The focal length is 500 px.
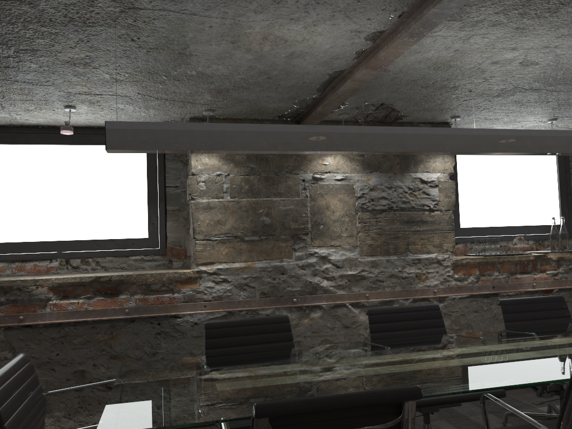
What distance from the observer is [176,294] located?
3391 mm

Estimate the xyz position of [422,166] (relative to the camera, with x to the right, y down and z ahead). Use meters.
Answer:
(1.08, -0.38, 3.90)

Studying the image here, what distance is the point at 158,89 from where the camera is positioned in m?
2.86

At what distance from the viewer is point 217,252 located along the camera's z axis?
3.49m

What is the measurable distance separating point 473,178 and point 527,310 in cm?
163

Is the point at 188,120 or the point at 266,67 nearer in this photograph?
the point at 266,67

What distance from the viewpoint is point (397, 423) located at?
4.52 feet

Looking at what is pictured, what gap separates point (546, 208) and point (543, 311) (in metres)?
1.81

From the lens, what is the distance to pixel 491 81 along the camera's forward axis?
294 centimetres

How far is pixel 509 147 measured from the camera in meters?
2.32

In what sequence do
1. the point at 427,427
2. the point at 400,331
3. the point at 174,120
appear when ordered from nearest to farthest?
the point at 427,427 < the point at 400,331 < the point at 174,120

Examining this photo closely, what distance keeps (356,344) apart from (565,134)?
145 centimetres

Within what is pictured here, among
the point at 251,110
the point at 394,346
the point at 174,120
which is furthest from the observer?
the point at 174,120

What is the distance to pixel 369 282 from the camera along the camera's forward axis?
12.3 ft

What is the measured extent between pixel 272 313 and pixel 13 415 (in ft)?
6.73

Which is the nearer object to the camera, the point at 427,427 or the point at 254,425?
the point at 254,425

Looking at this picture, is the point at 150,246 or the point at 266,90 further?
the point at 150,246

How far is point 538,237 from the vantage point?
4532 mm

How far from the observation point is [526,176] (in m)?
4.58

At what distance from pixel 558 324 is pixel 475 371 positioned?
59.3 inches

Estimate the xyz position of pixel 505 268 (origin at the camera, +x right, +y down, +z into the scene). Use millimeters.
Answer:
(1768, 435, 3996)

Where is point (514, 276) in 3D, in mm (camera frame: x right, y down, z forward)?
(1853, 501, 4022)

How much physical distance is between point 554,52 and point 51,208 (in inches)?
132
